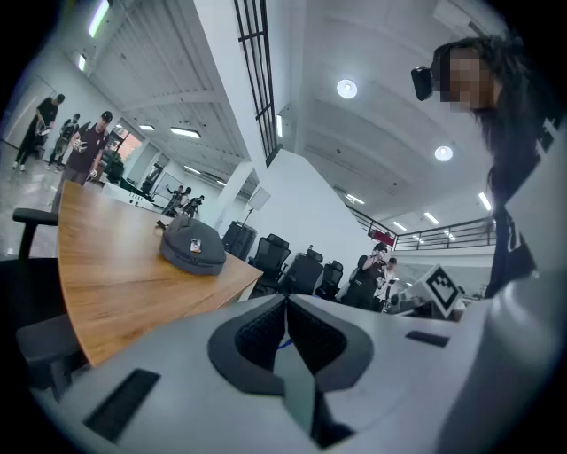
Input: How far does the camera sit from the spot at pixel (x=311, y=247)? Roughly is fine.
Output: Its depth is about 3.0 metres.
Input: What depth would a depth sensor at the camera report for the backpack seen at (x=192, y=246)? Roughly is fine.
Output: 0.5 metres.
Input: Which would the camera see as farther away: the spot at pixel (x=229, y=316) or the spot at pixel (x=354, y=262)?
Output: The spot at pixel (x=354, y=262), I'd say.
